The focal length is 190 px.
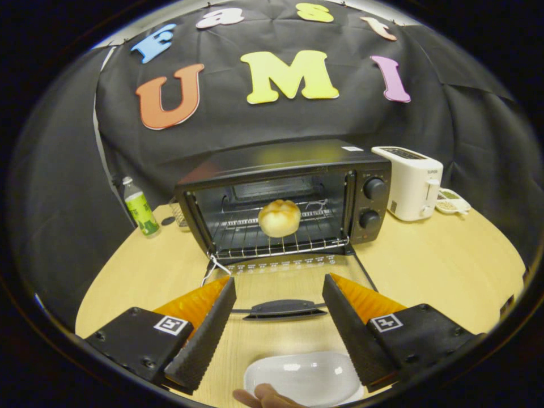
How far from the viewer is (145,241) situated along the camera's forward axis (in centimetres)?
44.9

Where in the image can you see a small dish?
(453, 202)

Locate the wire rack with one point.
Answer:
(251, 241)

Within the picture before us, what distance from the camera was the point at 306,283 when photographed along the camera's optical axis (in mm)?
280

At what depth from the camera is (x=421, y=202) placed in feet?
1.05

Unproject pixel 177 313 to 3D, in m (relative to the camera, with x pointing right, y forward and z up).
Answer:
(-0.057, 0.079, -0.072)

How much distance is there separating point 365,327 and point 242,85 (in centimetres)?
73.9

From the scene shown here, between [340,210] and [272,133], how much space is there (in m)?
0.43

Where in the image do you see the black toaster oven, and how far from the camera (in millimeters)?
[302,170], 240 millimeters

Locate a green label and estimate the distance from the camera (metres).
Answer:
[140,207], 0.409 metres

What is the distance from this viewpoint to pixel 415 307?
6.0cm

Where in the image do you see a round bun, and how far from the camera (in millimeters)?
[280, 218], 271 millimeters

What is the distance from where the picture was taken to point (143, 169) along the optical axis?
0.62m

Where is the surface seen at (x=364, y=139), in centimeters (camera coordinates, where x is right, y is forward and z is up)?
(34.8, 60.4, 28.5)

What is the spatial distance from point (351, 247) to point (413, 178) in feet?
0.71

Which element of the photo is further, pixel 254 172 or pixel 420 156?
pixel 420 156

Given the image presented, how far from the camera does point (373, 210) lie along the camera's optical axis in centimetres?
27.2

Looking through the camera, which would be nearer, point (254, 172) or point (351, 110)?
point (254, 172)

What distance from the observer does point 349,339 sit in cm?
6.8

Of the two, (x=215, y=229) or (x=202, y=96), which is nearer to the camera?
(x=215, y=229)

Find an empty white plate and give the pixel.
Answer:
(302, 377)

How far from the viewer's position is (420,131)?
0.58m

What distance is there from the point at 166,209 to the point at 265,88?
62.6 cm
